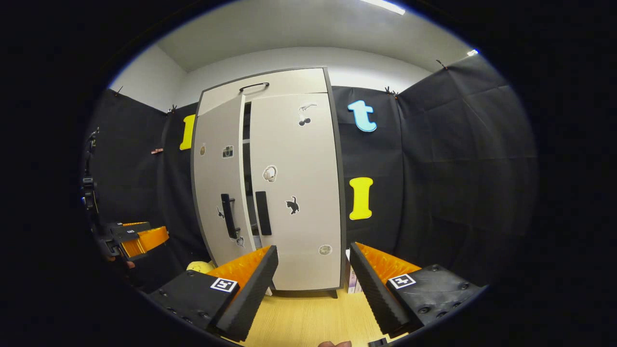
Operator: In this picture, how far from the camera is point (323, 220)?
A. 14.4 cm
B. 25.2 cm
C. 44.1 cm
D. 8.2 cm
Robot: C
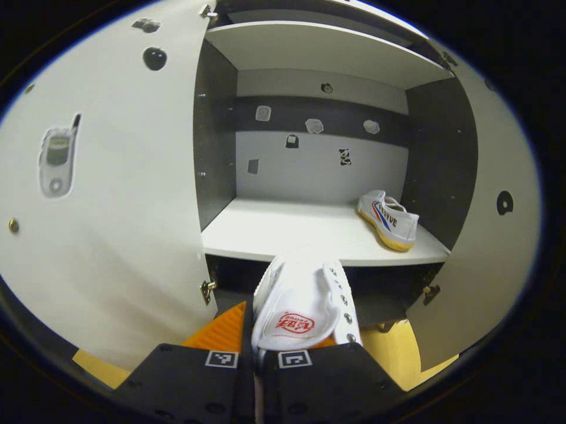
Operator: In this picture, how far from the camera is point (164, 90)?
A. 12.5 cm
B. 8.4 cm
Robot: A
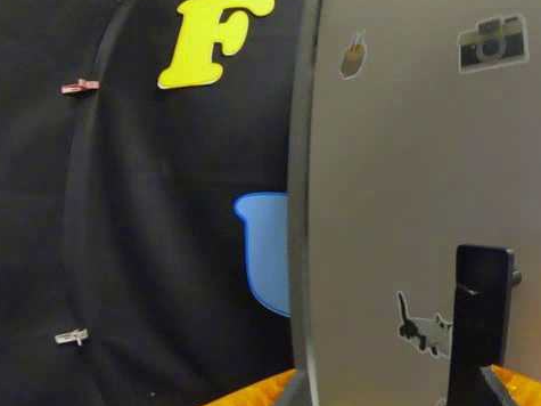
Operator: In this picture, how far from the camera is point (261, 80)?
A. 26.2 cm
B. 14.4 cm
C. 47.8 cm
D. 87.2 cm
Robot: D
